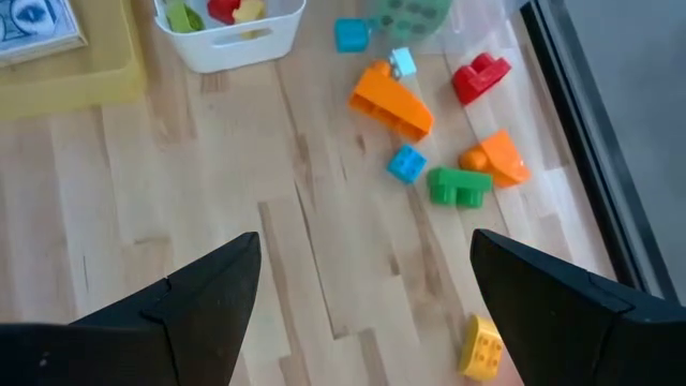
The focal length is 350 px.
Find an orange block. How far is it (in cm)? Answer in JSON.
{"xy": [382, 98], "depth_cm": 37.9}
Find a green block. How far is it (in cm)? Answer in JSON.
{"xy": [458, 187], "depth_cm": 37.9}
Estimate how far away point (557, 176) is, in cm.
44.2
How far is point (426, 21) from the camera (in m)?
0.38
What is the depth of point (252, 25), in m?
0.32
